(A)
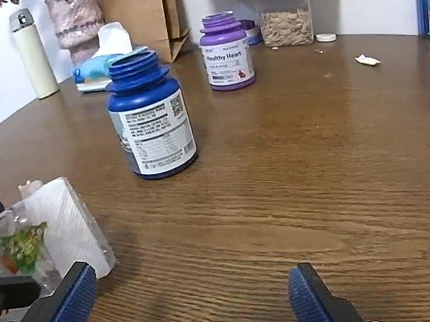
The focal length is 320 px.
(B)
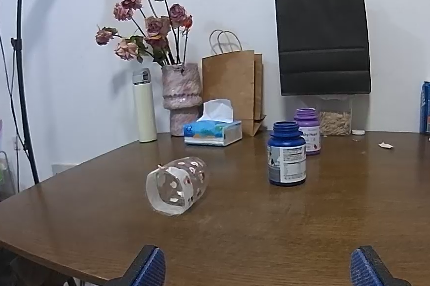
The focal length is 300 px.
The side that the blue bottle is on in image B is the right.
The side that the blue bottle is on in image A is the left.
